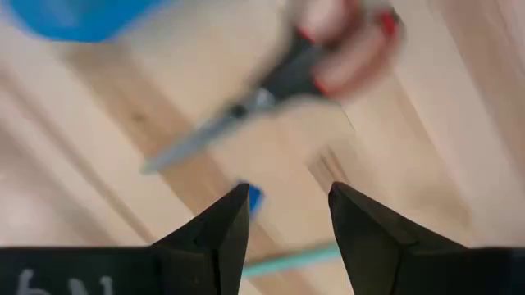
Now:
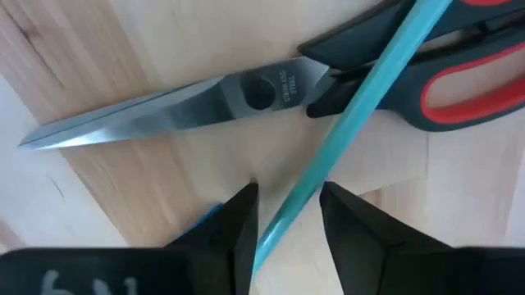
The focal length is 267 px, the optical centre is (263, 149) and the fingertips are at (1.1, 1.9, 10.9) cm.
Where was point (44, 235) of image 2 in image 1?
[153, 218]
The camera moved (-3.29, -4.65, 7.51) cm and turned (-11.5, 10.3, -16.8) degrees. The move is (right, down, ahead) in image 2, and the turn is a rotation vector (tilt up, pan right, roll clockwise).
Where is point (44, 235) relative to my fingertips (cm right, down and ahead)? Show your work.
Match in image 1: (153, 218)
Lens distortion: small
Corrected for the turn = (153, 218) rotated by (11.5, -10.3, 16.8) degrees = (86, 123)
Disparity in y = 123 − 235 = -112 px
Pixels from centre = 123 − 149 = -26 px
Depth = (focal length × move down − pixels from centre × move ahead) / disparity = (267 × (-4.65) − (-26) × 7.51) / (-112) = (-1241.55 − (-195.26)) / (-112) = -1046.29 / (-112) = 9.3 cm
Right of the camera = (x − centre x) × depth / focal length = (44 − 263) × 9.3 / 267 = -7.6 cm
Down from the camera = (y − centre y) × depth / focal length = (235 − 149) × 9.3 / 267 = 3.0 cm
Offset = (right, down, depth) − fingertips = (-7.6, 3.0, 9.3) − (1.1, 1.9, 10.9) = (-8.7, 1.1, -1.6) cm
Would closing now pinch that exact spot? no
